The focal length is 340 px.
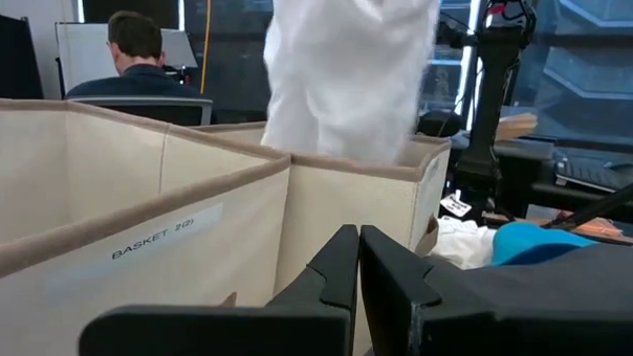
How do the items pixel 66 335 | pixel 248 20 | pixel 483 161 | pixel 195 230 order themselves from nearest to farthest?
pixel 66 335
pixel 195 230
pixel 483 161
pixel 248 20

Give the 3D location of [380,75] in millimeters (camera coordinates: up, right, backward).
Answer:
(88, 56, -295)

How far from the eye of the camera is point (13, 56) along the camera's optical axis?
255.5cm

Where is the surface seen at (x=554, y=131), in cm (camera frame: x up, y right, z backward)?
(31.8, 162.7, -229.6)

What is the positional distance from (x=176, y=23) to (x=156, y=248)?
3.125 m

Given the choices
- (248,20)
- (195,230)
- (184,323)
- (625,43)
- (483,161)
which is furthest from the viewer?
(248,20)

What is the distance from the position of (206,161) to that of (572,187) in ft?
2.910

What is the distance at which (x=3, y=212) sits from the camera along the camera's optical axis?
335 mm

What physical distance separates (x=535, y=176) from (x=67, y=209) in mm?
985

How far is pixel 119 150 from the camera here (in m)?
0.349

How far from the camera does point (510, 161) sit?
2.937 ft

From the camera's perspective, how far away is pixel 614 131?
218.7 cm

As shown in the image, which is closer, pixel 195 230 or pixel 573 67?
pixel 195 230

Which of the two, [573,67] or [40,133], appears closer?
[40,133]

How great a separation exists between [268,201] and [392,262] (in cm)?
18.5

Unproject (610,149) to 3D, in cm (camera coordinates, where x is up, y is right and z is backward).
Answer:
(19.0, 193.2, -220.5)

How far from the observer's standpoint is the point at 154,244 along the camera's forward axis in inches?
6.11

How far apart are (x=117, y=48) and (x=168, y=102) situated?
0.327 meters

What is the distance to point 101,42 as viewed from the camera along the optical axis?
2350 mm

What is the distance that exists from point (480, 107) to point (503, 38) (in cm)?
12.7

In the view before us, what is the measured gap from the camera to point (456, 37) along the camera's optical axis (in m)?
1.016

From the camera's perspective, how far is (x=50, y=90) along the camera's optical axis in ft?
9.199

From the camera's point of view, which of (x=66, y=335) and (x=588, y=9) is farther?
(x=588, y=9)
